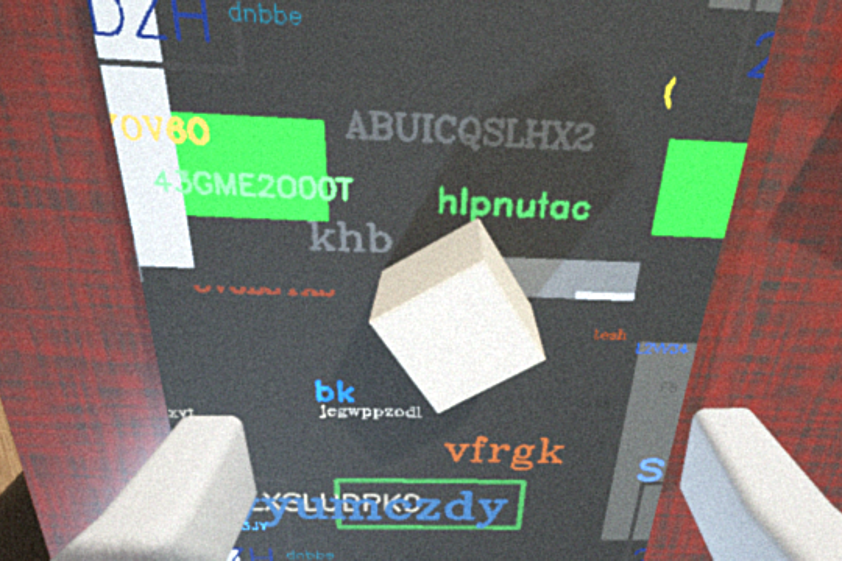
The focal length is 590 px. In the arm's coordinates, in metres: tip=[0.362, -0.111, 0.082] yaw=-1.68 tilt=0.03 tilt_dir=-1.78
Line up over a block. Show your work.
Block: pixel (456, 317)
Spot straight below the gripper: (463, 306)
Gap right in the picture ≈ -0.002 m
Gap up in the picture ≈ -0.002 m
Picture right, in the arm's axes = (cos(yaw), sin(yaw)) = (cos(-1.68), sin(-1.68)) = (-0.109, -0.994)
Picture up, in the arm's axes = (-sin(yaw), cos(yaw)) = (0.994, -0.109)
Move = gap right × picture right + gap up × picture up = -0.002 × (-0.109, -0.994) + (-0.002) × (0.994, -0.109) = (-0.002, 0.002) m
Goal = tip + move = (0.362, -0.111) + (-0.002, 0.002) = (0.360, -0.109) m
Length of the move = √((-0.002)² + 0.002²) = 0.003 m
Lined up before moving (within 0.02 m)? 0.003 < 0.02, so yes
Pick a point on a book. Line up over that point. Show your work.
Book: pixel (384, 167)
Spot straight below the gripper: (463, 306)
Gap right in the picture ≈ -0.020 m
Gap up in the picture ≈ 0.027 m
Picture right, in the arm's axes = (cos(yaw), sin(yaw)) = (cos(-1.68), sin(-1.68)) = (-0.109, -0.994)
Picture up, in the arm's axes = (-sin(yaw), cos(yaw)) = (0.994, -0.109)
Move = gap right × picture right + gap up × picture up = -0.020 × (-0.109, -0.994) + 0.027 × (0.994, -0.109) = (0.029, 0.017) m
Goal = tip + move = (0.362, -0.111) + (0.029, 0.017) = (0.391, -0.094) m
Length of the move = √(0.029² + 0.017²) = 0.034 m
Lined up before moving (within 0.02 m)? 0.034 ≥ 0.02, so no
